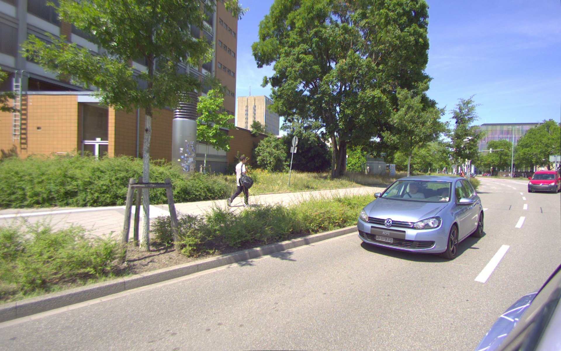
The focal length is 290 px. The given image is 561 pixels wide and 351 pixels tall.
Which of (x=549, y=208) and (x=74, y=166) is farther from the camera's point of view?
(x=549, y=208)

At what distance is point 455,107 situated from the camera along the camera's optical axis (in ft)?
71.4

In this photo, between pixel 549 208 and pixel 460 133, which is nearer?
pixel 549 208

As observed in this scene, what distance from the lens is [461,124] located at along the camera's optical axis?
68.6 ft

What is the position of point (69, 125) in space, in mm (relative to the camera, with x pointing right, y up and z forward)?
(-11946, 2580, 16720)

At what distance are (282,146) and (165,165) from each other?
84.5 feet

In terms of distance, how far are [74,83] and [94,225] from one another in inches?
140

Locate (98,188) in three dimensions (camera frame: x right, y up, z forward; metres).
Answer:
(-5.46, -0.48, 8.87)

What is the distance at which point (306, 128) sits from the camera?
78.7 feet

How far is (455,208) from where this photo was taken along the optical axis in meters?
5.41

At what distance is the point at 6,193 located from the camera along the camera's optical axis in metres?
8.21

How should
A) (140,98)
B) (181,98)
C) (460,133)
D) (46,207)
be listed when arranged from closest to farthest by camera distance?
1. (140,98)
2. (181,98)
3. (46,207)
4. (460,133)

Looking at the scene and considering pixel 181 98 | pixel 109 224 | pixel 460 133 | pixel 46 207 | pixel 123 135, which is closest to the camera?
pixel 181 98

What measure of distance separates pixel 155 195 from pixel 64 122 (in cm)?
1128

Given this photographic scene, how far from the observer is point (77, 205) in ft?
28.6

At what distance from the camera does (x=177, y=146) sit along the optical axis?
11318 millimetres

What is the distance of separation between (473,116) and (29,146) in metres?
29.3

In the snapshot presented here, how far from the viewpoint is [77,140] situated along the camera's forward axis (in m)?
16.8

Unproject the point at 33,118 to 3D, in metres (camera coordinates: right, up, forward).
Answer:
(-14.54, 3.11, 17.32)

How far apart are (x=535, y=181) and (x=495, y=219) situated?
19784 millimetres

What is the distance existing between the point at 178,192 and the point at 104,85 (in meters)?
6.68

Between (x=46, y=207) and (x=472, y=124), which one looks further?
(x=472, y=124)

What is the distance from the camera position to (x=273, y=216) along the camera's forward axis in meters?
6.80
